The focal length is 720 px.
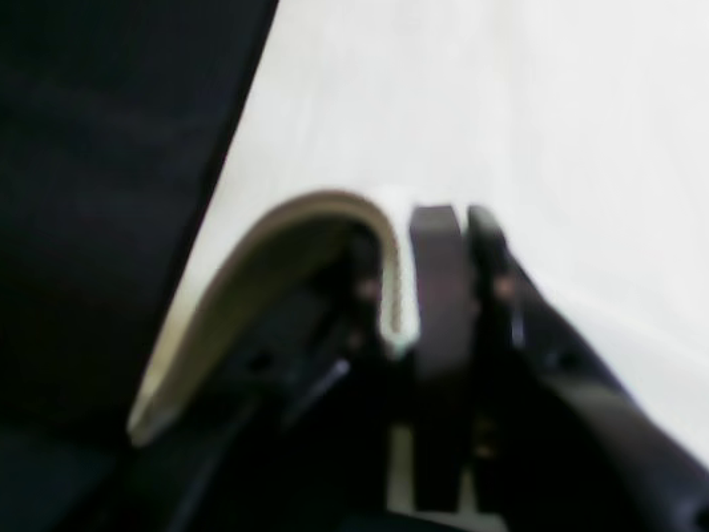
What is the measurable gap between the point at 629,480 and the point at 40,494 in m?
0.158

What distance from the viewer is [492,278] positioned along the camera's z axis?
0.100 m

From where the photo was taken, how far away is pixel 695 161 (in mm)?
296

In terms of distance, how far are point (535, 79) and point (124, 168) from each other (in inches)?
6.35

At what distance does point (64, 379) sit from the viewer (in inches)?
7.56

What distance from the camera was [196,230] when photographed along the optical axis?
0.217 m

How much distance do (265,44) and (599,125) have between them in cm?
13.6

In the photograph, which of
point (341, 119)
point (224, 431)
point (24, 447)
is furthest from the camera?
point (341, 119)

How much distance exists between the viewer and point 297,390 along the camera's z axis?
82 mm

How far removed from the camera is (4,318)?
0.637ft

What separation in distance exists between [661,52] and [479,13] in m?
0.092

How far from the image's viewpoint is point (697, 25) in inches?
13.01

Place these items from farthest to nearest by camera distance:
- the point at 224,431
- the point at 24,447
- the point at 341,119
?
1. the point at 341,119
2. the point at 24,447
3. the point at 224,431

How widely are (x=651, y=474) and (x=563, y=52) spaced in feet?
0.860

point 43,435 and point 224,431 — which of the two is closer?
point 224,431

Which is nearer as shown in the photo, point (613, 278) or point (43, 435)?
point (43, 435)

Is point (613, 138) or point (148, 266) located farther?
point (613, 138)

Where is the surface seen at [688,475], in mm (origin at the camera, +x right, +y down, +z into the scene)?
(32, 20, 66)

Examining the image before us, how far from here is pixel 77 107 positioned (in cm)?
22.2

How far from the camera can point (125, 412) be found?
193 millimetres

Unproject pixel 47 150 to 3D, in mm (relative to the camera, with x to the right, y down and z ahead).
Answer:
(-86, -32, 214)

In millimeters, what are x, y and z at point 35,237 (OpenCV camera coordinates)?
(-85, -8, 204)

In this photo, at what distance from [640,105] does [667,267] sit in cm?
7.4
